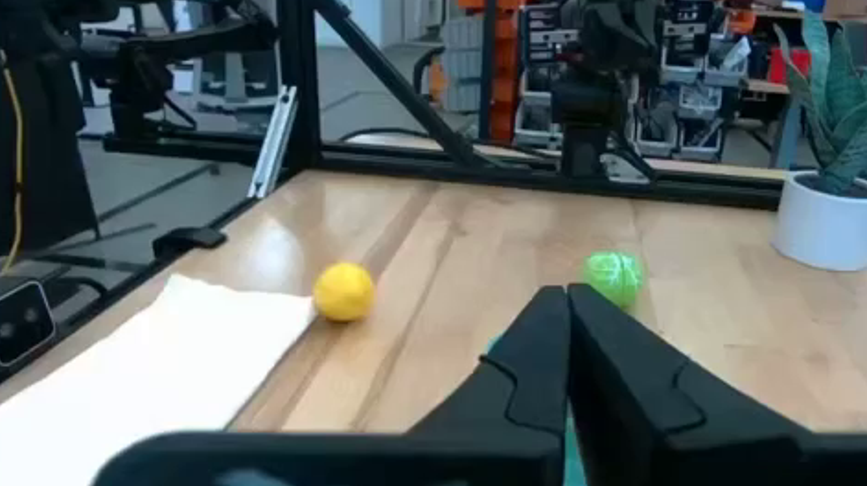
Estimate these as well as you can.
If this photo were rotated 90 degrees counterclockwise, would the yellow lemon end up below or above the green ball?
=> Below.
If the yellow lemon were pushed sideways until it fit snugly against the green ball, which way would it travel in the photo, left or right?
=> Right.
